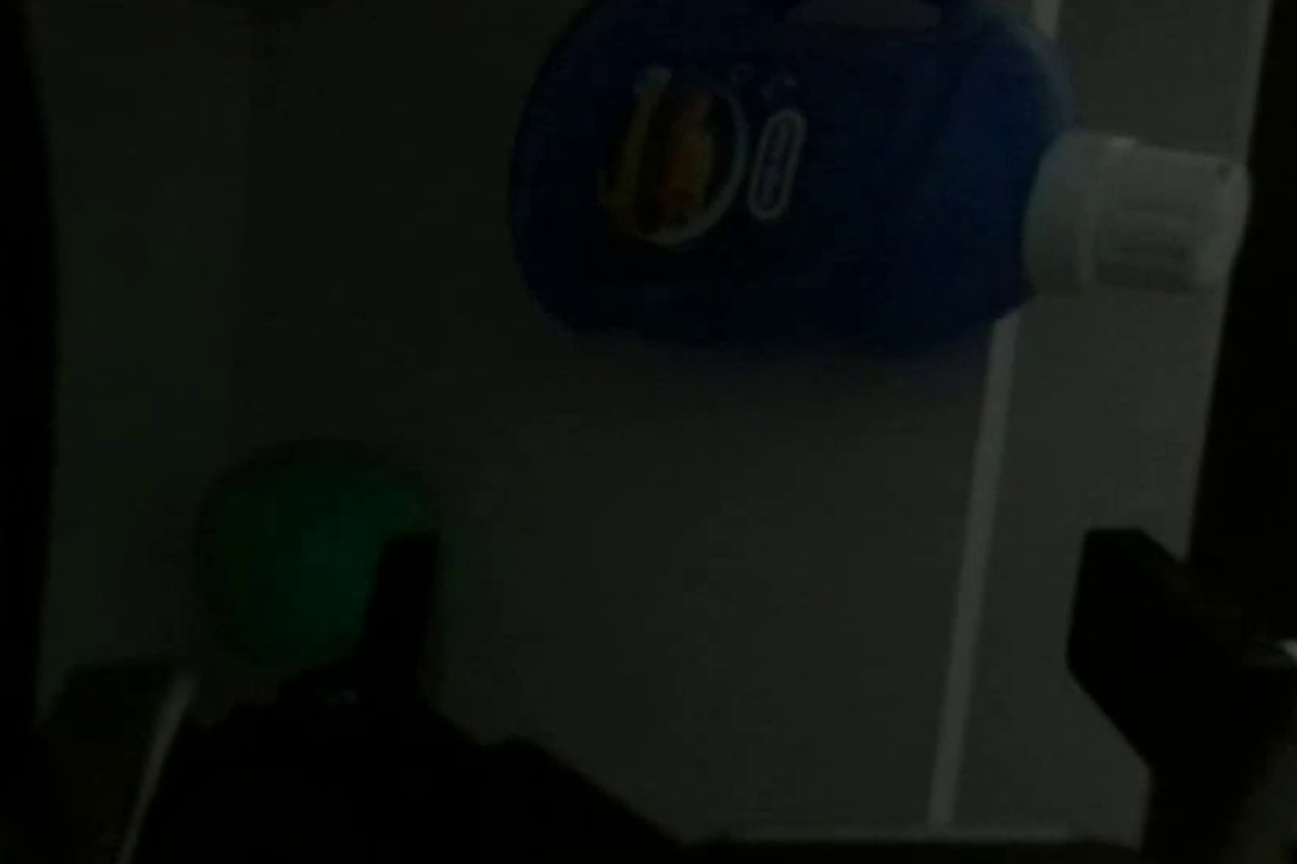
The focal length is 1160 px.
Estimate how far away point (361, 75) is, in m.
0.325
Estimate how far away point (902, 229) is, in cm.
19.4
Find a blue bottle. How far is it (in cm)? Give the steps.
Position in the image: (799, 180)
Opposite edges: (517, 133), (1191, 154)
Size in pixels = √((1191 - 517)² + (154 - 133)²) = 674 px
Actual size ≈ 11.8 cm
Depth = focal length × actual size / size in pixels = 1160 × 11.8 / 674 = 20.3 cm
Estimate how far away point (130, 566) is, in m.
0.358
